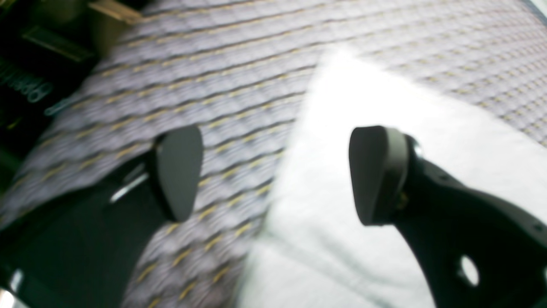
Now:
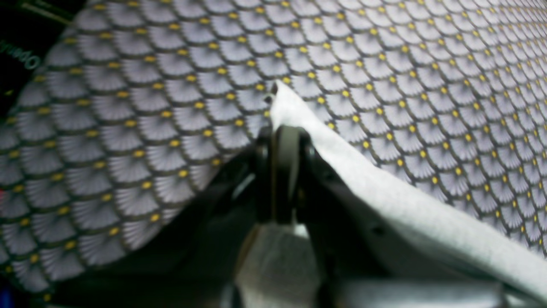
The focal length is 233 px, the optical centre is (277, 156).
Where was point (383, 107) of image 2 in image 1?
hidden
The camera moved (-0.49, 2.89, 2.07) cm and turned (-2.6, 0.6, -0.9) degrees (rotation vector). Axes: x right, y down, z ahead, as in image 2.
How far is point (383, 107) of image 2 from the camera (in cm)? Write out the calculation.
In image 1: hidden, so can't triangulate
Estimated depth: about 23.8 cm
